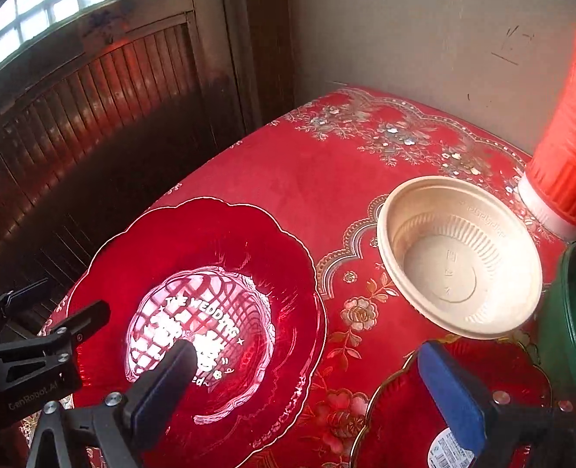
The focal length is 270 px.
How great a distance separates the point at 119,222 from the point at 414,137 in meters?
0.557

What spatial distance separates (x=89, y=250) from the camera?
42.9cm

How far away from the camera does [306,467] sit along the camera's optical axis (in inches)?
4.69

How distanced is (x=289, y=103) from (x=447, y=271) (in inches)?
23.65

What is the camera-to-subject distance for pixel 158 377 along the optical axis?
0.251 feet

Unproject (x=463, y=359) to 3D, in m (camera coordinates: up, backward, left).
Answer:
(-0.082, -0.136, -0.118)

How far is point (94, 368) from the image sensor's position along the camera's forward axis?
0.554 ft

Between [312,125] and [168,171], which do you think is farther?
[168,171]

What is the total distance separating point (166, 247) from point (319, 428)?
0.209 meters

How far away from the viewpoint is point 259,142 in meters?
0.356

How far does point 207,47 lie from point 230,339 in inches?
21.40

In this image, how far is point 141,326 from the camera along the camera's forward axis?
0.196 meters

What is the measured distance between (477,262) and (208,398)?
253 millimetres

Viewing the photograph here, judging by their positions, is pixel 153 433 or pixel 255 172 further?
pixel 255 172

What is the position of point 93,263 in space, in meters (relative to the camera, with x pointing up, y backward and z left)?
(-0.027, -0.247, 0.225)

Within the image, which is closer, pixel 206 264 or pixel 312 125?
pixel 206 264

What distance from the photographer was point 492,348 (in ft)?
0.435

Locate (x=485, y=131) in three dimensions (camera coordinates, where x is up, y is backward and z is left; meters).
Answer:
(0.207, -0.373, -0.360)

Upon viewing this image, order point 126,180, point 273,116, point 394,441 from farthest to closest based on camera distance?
1. point 273,116
2. point 126,180
3. point 394,441

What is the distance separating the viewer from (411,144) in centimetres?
33.5

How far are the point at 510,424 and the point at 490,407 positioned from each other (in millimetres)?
10

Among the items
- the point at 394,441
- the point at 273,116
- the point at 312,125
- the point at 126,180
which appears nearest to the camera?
the point at 394,441

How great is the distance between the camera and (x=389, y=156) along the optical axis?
0.314 m
